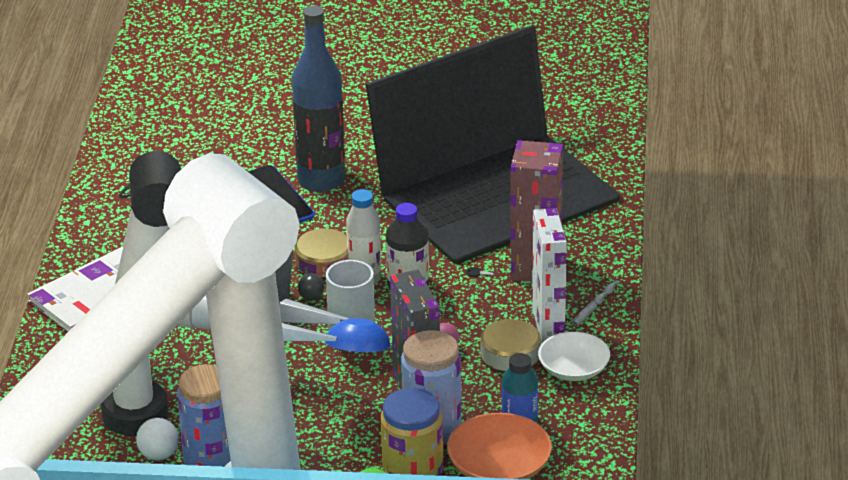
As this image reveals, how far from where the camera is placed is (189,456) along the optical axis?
3.58 m

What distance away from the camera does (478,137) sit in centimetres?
415.8

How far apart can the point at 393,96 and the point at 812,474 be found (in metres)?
1.06

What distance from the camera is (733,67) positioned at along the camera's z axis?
5.60 meters

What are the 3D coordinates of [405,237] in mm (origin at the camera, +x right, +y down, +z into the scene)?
(-27, -4, 3855)

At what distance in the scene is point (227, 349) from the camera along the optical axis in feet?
10.32

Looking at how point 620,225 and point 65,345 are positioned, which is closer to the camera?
point 65,345

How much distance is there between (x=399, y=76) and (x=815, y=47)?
1.84 m

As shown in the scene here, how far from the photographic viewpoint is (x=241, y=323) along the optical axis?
3.12 meters

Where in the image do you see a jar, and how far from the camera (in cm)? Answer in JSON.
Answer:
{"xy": [412, 433], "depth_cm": 350.6}

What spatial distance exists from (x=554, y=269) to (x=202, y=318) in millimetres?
495

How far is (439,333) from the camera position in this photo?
359.5cm

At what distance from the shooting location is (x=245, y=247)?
3.02 meters

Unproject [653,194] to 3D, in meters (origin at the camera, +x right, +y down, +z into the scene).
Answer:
(0.449, -0.089, 5.228)

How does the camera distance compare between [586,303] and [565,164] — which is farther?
[565,164]

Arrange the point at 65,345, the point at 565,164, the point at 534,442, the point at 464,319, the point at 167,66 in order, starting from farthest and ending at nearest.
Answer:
the point at 167,66 → the point at 565,164 → the point at 464,319 → the point at 534,442 → the point at 65,345

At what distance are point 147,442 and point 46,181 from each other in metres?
1.80

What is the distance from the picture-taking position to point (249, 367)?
3.16 meters
